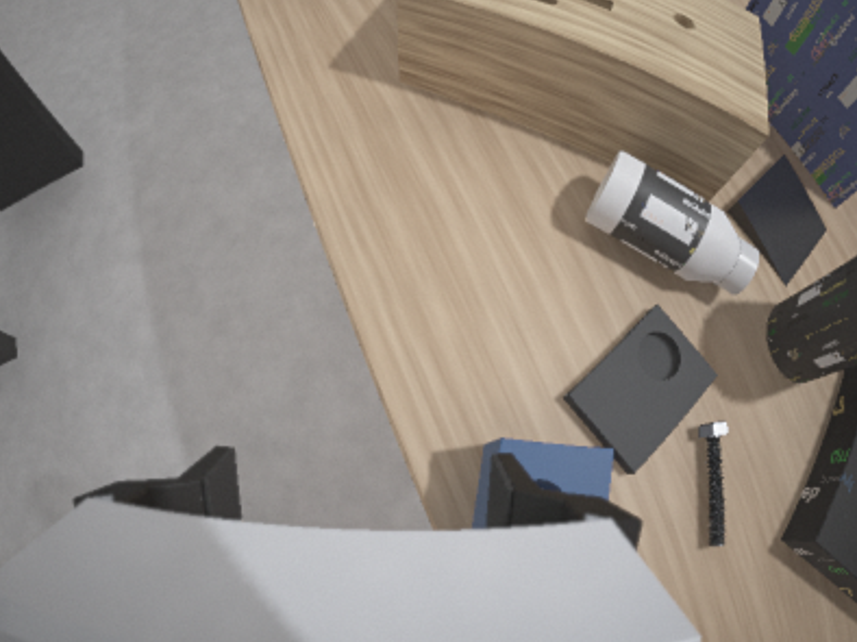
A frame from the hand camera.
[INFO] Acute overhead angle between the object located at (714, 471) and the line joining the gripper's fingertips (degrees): 90
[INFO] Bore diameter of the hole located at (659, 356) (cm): 2.7
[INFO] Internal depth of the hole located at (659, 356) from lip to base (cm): 0.6
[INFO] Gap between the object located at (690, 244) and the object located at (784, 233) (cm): 3.4
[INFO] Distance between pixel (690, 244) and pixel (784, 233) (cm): 11.6
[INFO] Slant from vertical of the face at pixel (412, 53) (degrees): 0
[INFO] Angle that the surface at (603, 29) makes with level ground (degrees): 0
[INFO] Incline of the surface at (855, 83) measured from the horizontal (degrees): 90
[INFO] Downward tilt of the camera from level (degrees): 72
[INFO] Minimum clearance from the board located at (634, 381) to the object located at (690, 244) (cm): 2.1
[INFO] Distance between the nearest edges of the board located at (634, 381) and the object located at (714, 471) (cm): 1.0
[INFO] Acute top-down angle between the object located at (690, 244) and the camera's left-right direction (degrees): 30
